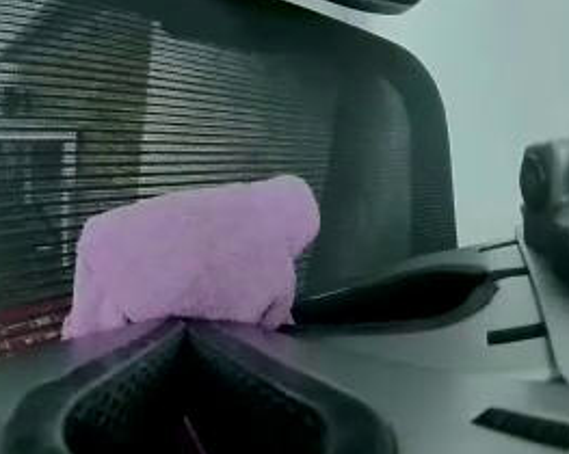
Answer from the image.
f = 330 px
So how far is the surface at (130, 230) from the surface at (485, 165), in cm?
50.2 cm
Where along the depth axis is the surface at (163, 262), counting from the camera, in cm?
11.0 cm
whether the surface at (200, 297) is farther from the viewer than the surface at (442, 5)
no
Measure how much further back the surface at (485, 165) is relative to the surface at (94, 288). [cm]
35.8 cm
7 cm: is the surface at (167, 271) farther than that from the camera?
yes
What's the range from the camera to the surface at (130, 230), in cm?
10.8 cm
